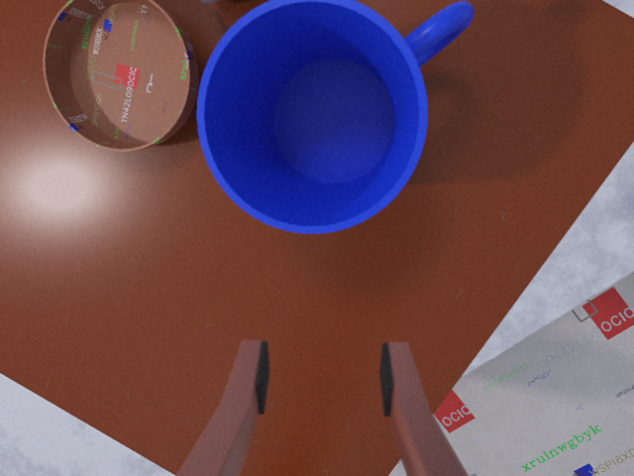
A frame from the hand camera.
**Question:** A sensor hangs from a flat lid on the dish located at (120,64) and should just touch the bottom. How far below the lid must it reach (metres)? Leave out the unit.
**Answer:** 0.019

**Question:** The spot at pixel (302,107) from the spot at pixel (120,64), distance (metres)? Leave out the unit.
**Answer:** 0.116

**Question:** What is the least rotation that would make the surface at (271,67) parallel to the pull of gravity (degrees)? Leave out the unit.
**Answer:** 5

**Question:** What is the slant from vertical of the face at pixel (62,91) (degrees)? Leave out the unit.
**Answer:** 7

